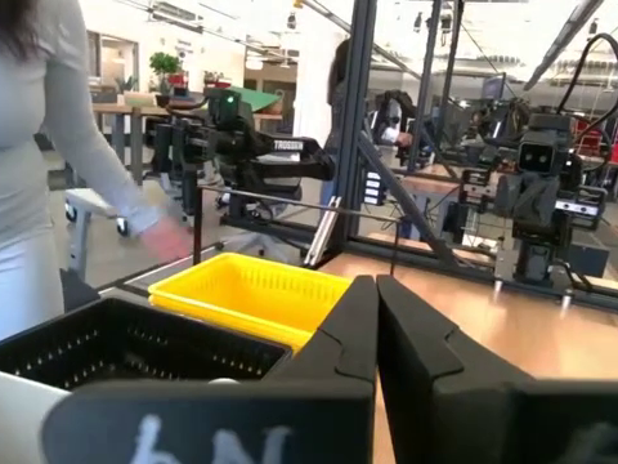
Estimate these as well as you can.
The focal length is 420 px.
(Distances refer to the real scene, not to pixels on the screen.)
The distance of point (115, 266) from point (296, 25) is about three hundred nine centimetres.
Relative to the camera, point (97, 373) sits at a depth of thirty-two centimetres.
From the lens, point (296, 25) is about four hundred forty centimetres away.
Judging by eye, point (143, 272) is two hundred eighty-one centimetres from the camera.
